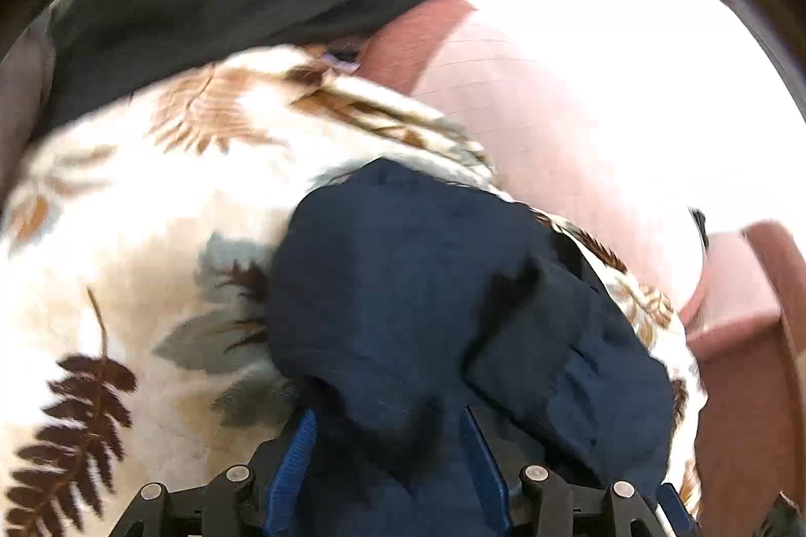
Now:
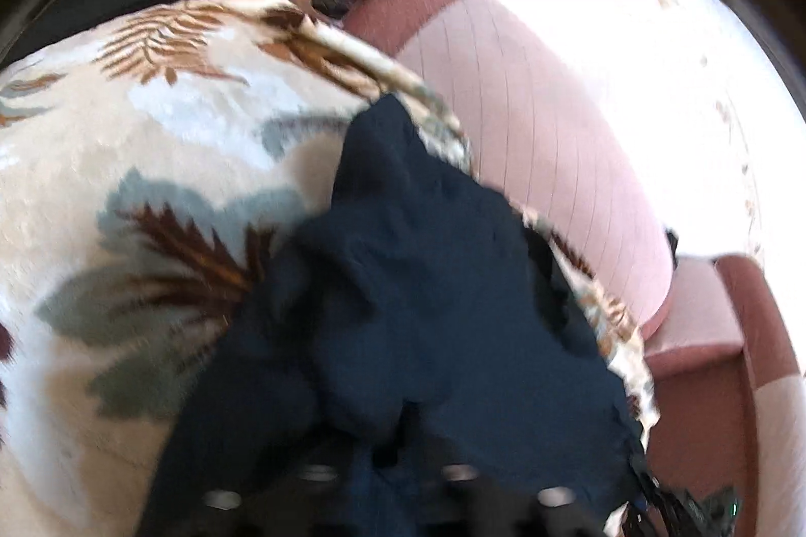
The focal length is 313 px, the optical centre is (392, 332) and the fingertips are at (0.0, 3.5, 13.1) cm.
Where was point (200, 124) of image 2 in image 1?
[262, 186]
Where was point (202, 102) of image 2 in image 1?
[257, 167]
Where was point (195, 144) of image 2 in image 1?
[263, 206]
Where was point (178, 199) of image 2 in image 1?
[260, 255]
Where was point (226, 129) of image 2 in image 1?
[285, 189]
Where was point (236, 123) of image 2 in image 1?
[291, 182]
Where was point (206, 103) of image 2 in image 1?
[261, 167]
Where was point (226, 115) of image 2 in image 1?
[281, 176]
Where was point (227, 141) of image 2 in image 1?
[289, 200]
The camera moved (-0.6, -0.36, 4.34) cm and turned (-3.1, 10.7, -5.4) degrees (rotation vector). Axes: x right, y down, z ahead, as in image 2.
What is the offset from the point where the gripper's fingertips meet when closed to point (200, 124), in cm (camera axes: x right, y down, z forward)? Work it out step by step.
In image 1: (262, 186)
Lens distortion: too large to triangulate
Estimated depth ~ 12.2 cm
Right of the camera ~ -10.8 cm
Down from the camera ~ -11.8 cm
Offset = (right, down, depth) - fingertips = (-10.8, -11.8, 12.2) - (0.0, 3.5, 13.1) = (-10.8, -15.3, -0.9) cm
If I closed now, would that point be between the fingertips? no
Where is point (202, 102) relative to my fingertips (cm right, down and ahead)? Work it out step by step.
In image 1: (257, 167)
Lens distortion: too large to triangulate
Estimated depth ~ 12.0 cm
Right of the camera ~ -11.2 cm
Down from the camera ~ -13.6 cm
Offset = (right, down, depth) - fingertips = (-11.2, -13.6, 12.0) - (0.0, 3.5, 13.1) = (-11.2, -17.1, -1.1) cm
If I closed now, would that point be between the fingertips? no
